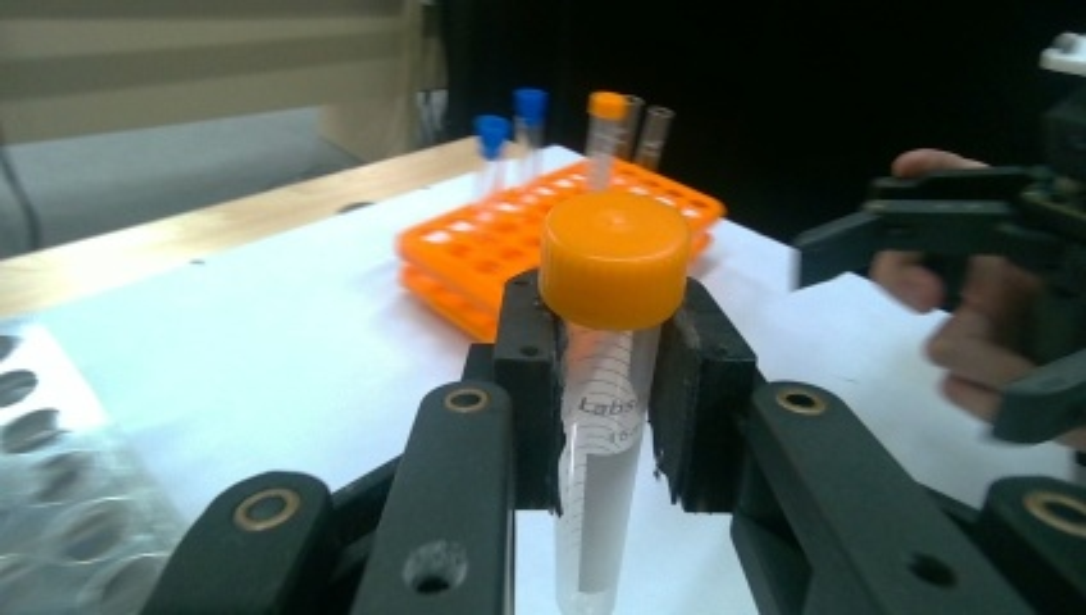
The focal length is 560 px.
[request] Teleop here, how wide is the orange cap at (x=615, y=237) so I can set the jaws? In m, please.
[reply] 0.023 m
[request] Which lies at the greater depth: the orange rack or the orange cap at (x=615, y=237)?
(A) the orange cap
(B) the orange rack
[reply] (B) the orange rack
